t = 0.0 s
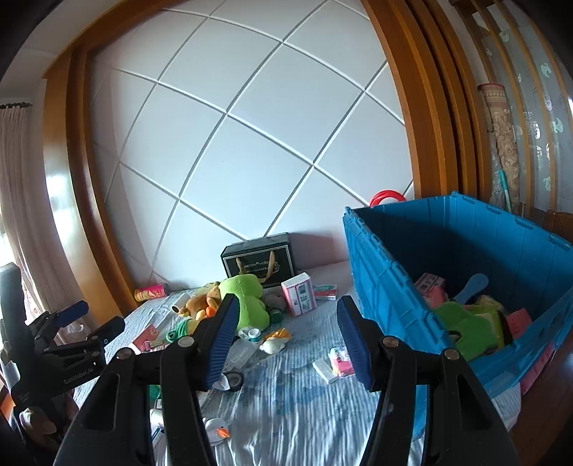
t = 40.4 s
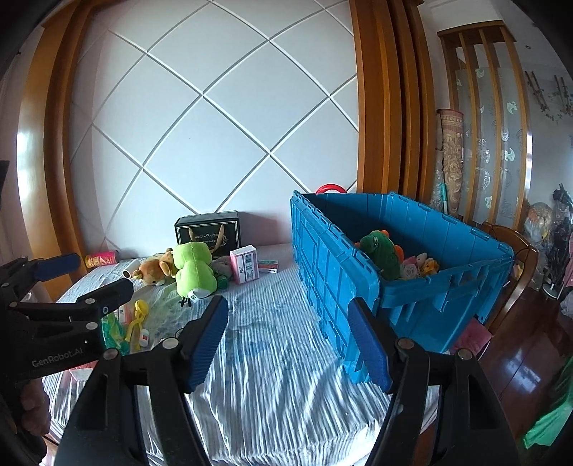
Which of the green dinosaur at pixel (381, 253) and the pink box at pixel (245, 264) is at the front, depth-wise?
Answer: green dinosaur
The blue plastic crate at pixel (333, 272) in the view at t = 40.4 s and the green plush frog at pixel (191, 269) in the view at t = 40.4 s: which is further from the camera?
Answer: green plush frog
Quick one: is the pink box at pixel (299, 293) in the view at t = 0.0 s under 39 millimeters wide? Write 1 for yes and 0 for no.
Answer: 0
